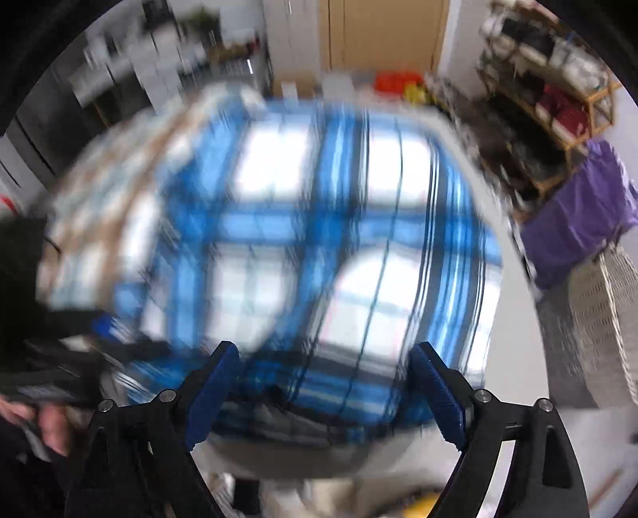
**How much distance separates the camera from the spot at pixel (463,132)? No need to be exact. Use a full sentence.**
Seen from the camera, the spot at pixel (463,132) lies at a depth of 35 inches.

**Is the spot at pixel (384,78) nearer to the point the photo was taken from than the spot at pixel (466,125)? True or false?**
False.

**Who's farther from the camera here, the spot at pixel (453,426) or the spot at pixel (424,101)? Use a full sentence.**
As for the spot at pixel (453,426) and the spot at pixel (424,101), the farther away is the spot at pixel (424,101).

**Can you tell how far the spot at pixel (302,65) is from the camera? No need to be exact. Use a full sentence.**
The z-distance from the camera to the spot at pixel (302,65) is 39 inches.

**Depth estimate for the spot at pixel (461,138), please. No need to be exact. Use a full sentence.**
The estimated depth of the spot at pixel (461,138) from the camera is 34 inches.

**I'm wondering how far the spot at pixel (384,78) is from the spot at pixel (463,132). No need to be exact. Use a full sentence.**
In the real scene, the spot at pixel (463,132) and the spot at pixel (384,78) are separated by 25 inches, point to point.

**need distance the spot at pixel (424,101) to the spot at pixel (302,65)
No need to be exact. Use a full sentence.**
The direct distance between the spot at pixel (424,101) and the spot at pixel (302,65) works out to 28 inches.

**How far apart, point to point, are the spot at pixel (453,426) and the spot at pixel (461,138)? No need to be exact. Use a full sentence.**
In the real scene, the spot at pixel (453,426) and the spot at pixel (461,138) are separated by 47 inches, point to point.

